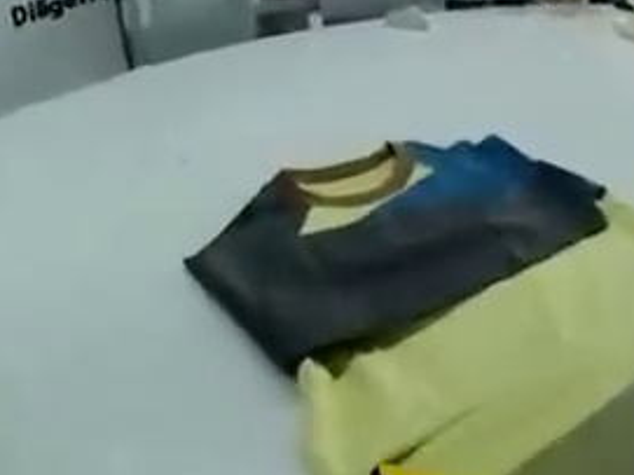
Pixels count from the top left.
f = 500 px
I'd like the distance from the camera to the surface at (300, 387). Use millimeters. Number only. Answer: 260
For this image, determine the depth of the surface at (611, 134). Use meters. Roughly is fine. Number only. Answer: 0.52
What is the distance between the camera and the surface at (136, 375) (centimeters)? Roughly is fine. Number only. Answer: 29
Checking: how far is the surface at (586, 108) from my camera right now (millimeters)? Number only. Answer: 595
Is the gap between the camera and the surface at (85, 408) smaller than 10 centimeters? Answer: No
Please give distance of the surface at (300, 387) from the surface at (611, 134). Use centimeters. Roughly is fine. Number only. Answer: 50
